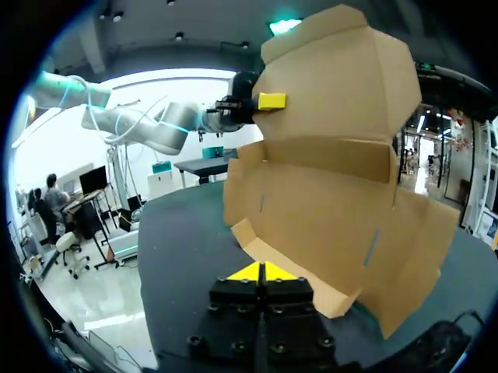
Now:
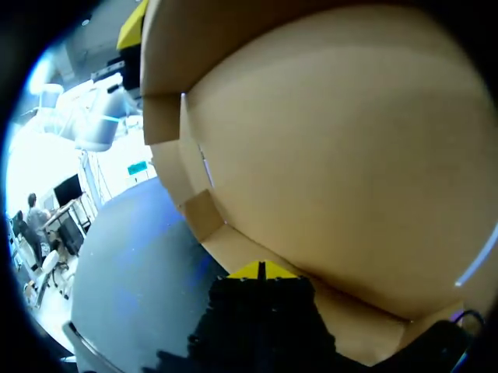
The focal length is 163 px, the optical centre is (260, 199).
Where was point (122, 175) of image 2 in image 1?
[146, 172]
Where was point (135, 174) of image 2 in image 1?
[159, 173]
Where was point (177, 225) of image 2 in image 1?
[226, 235]
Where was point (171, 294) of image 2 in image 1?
[230, 273]
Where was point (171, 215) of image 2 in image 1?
[219, 227]
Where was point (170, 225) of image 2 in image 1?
[220, 234]
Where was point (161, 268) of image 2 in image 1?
[221, 260]
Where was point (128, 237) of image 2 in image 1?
[187, 239]
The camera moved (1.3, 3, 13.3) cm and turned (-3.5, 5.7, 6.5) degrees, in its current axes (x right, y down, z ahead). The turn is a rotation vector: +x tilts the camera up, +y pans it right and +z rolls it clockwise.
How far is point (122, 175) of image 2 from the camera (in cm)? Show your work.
In image 1: (146, 172)
Lens distortion: too large to triangulate
Estimated depth ≈ 184.3 cm
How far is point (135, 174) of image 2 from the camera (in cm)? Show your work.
In image 1: (159, 173)
Lens distortion: too large to triangulate
Estimated depth ≈ 198.8 cm
